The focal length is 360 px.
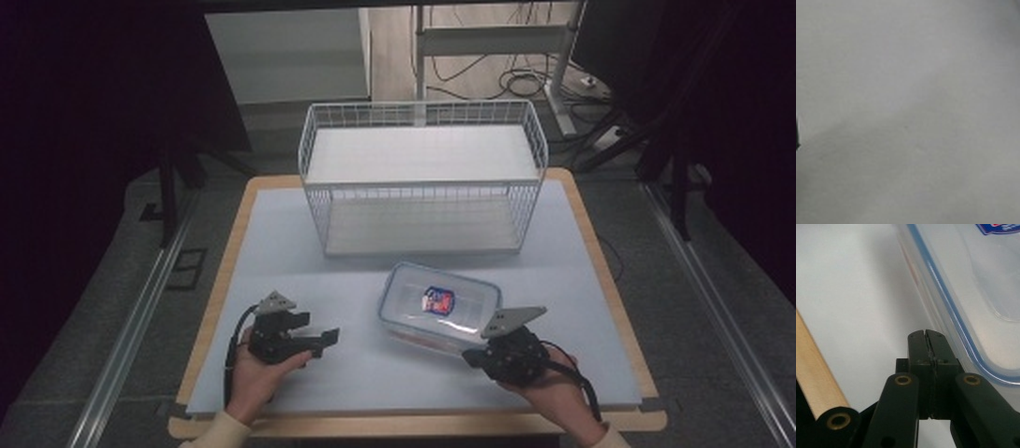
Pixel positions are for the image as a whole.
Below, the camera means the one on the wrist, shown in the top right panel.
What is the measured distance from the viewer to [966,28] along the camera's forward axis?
0.175 m

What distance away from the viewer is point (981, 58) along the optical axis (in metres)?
0.169

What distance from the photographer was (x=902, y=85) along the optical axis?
0.149 m

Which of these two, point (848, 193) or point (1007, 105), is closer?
point (848, 193)

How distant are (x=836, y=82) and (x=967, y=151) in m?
0.059

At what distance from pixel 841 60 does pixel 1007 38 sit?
0.086 m

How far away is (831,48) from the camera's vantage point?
14.6 centimetres

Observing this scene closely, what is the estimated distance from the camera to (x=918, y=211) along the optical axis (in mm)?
127

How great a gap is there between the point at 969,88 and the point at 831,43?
62mm

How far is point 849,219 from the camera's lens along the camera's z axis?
118 millimetres

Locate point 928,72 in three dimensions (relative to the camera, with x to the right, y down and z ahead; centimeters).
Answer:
(0.8, -1.7, 15.6)

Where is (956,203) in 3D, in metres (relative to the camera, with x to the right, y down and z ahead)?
(0.017, 0.033, 0.133)

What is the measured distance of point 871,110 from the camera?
0.139 metres

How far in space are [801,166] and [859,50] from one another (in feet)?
0.180

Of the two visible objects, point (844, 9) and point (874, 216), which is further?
point (844, 9)

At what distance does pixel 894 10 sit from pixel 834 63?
0.043m

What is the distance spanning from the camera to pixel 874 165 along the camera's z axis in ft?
0.426

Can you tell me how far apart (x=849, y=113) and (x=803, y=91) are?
1.9cm

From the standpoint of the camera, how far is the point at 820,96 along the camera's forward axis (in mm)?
135

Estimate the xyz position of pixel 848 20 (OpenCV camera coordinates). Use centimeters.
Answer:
(-2.6, -4.0, 15.5)
